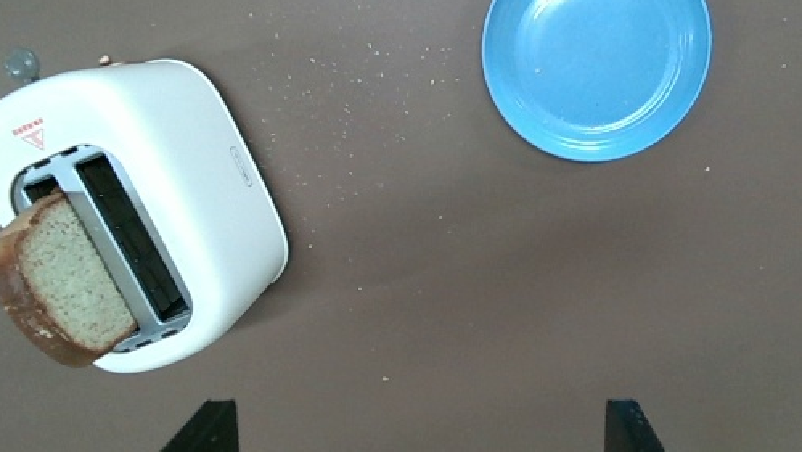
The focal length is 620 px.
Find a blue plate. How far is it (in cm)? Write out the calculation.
Location: (595, 42)
Opposite edges: (481, 45), (712, 45)
Size in the image = 712 - 481 = 231 px
True size: about 19.9 cm
Depth = focal length * true size / size in the image = 620 * 19.9 / 231 = 53.4 cm
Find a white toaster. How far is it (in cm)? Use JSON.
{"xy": [203, 179], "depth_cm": 47.5}
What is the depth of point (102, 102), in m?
0.419
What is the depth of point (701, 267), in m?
0.605
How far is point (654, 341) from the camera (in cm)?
62.3
